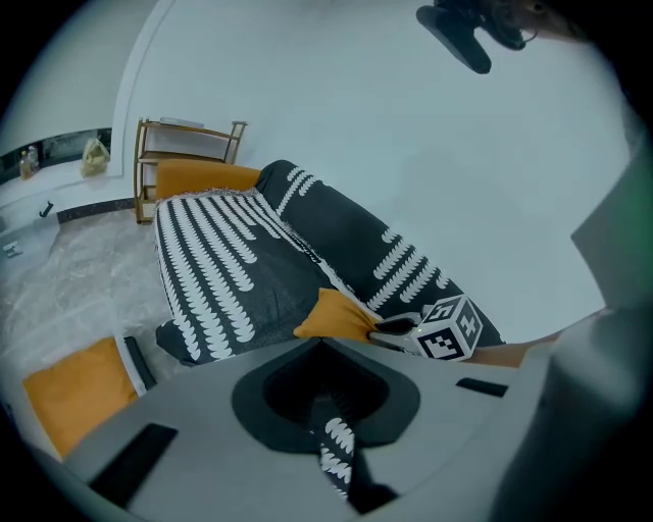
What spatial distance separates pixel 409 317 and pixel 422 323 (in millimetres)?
80

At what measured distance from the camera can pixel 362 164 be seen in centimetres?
60.6

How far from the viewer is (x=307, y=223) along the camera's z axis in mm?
713

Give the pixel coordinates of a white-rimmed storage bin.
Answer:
[77, 394]

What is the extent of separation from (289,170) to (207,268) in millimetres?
671

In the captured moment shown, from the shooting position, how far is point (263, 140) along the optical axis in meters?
0.915

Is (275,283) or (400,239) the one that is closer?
(275,283)

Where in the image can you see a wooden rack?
(189, 126)

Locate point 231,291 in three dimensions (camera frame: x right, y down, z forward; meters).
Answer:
(-0.246, 0.078, 0.367)

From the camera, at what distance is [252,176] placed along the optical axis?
77.4cm

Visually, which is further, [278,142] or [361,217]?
[278,142]

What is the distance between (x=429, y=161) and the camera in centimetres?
45.9

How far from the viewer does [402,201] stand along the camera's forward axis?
555 mm

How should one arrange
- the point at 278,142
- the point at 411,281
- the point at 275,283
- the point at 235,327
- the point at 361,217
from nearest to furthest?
the point at 235,327, the point at 275,283, the point at 411,281, the point at 361,217, the point at 278,142

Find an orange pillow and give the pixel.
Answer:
(333, 316)

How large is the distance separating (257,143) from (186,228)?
95.1 centimetres

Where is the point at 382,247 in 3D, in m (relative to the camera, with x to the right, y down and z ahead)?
(0.223, -0.056, 0.572)

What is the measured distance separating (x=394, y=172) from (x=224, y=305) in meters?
0.737

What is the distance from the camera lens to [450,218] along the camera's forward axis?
467 mm

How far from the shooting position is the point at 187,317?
0.271m
